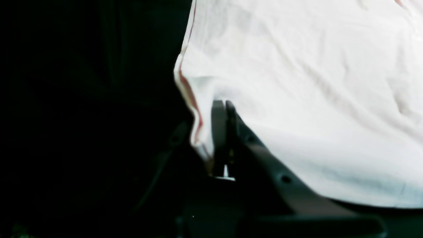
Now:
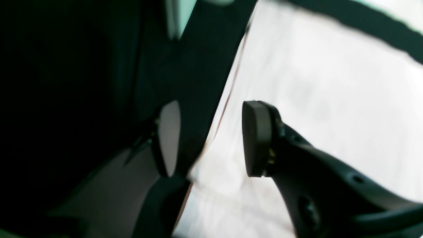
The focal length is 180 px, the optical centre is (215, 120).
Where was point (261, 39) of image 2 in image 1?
out of view
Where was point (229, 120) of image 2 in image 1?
[196, 39]
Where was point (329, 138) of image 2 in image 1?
[269, 43]
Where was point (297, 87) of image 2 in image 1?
[244, 14]
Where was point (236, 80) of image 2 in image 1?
[198, 15]
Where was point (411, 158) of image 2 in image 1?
[330, 48]
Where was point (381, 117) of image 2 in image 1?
[307, 26]
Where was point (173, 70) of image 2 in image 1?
[151, 13]
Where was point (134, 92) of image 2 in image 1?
[126, 28]
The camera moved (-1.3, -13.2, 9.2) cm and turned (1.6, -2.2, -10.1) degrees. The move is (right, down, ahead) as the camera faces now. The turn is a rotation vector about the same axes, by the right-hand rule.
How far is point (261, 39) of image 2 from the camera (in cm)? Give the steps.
In image 1: out of view, so can't triangulate
Depth ≈ 27.3 cm
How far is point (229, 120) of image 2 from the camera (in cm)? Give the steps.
In image 1: (196, 39)
Lens distortion: small
Without the rotation = (196, 39) rotated by (-1.6, 2.2, 10.1) degrees = (217, 44)
Parallax in y = 44 - 120 = -76 px
Pixels from centre = 44 - 120 = -76 px
Depth = (focal length * move down - pixels from centre * move ahead) / parallax = (180 * (-13.2) - (-76) * 9.2) / (-76) = (-2376 - (-699.2)) / (-76) = -1676.8 / (-76) = 22.1 cm
